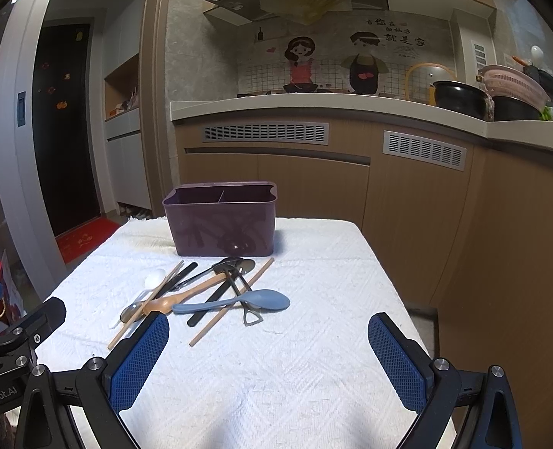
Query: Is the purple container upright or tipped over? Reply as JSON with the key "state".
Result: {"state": "upright"}
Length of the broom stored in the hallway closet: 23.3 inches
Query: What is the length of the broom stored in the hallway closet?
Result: The broom in the hallway closet is 23.3 inches long.
Query: Could you check if the black utensils at (228, 275) is closer to the camera than 20 cm? True or false?
Result: false
Query: What is the true 3D distance from the tabletop at (305, 386) to the surface at (398, 310)? Use a full sentence.
Result: Going straight from the tabletop at (305, 386) to the surface at (398, 310) covers 17.6 cm.
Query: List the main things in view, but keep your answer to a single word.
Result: Utensils
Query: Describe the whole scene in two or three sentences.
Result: A table covered with a white cloth stands in a kitchen, with a pile of mixed utensils and a purple divided container on it. Behind it are brown cabinets with a pale countertop holding pots and bowls, and cartoon figures decorate the wall. A dark door and a red mat are visible on the left, and black gripper fingers with blue pads reach in from the bottom corners.
